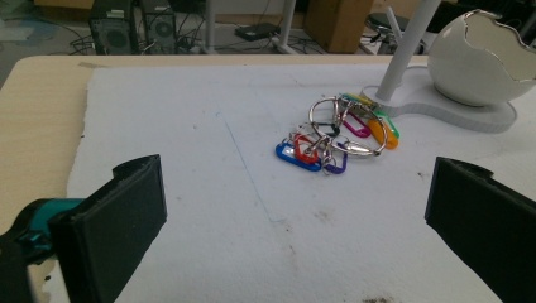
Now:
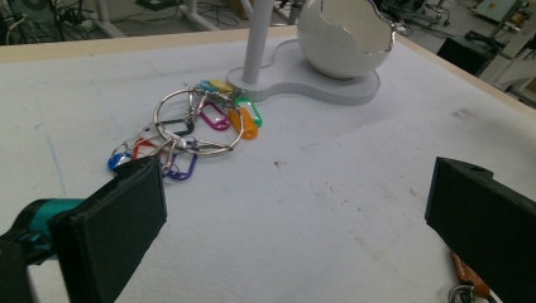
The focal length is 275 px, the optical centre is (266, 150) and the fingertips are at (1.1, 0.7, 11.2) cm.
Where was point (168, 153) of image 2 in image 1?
[324, 149]
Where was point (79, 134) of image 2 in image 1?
[247, 123]
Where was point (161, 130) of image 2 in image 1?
[316, 129]
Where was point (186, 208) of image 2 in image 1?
[345, 198]
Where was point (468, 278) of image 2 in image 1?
out of view
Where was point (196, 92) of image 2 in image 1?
[341, 101]
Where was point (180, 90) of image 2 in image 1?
[326, 98]
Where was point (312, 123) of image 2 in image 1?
[448, 143]
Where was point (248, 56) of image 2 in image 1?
[388, 73]
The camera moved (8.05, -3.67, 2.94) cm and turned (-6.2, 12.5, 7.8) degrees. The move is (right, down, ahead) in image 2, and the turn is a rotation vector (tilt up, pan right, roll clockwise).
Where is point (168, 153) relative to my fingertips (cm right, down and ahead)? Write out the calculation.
Match in image 1: (324, 149)
Lens distortion: small
With the camera's turn undone = (324, 149) rotated by (6.2, -12.5, -7.8) degrees = (261, 116)
Shift in x = 261 - 168 = 93 px
Pixels from centre = 261 - 266 = -5 px
Depth = (focal length × move right - pixels from centre × move ahead) / shift = (275 × 8.05 - (-5) × 2.94) / 93 = (2213.75 - (-14.7)) / 93 = 2228.45 / 93 = 24.0 cm
Right of the camera = (x - centre x) × depth / focal length = (168 - 266) × 24.0 / 275 = -8.6 cm
Down from the camera = (y - centre y) × depth / focal length = (153 - 150) × 24.0 / 275 = 0.3 cm
From the fingertips = (right, down, depth) - fingertips = (-8.6, 0.3, 24.0) - (1.1, 0.7, 11.2) = (-9.7, -0.4, 12.8) cm
Between the fingers? no
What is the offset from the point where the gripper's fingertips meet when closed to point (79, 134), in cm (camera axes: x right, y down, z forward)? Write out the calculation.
Match in image 1: (247, 123)
Lens distortion: small
With the camera's turn undone = (247, 123) rotated by (6.2, -12.5, -7.8) degrees = (178, 98)
Shift in x = 178 - 79 = 99 px
Pixels from centre = 178 - 266 = -88 px
Depth = (focal length × move right - pixels from centre × move ahead) / shift = (275 × 8.05 - (-88) × 2.94) / 99 = (2213.75 - (-258.72)) / 99 = 2472.47 / 99 = 25.0 cm
Right of the camera ≈ -17.3 cm
Down from the camera ≈ -1.5 cm
From the fingertips = (right, down, depth) - fingertips = (-17.3, -1.5, 25.0) - (1.1, 0.7, 11.2) = (-18.4, -2.2, 13.8) cm
Between the fingers? no
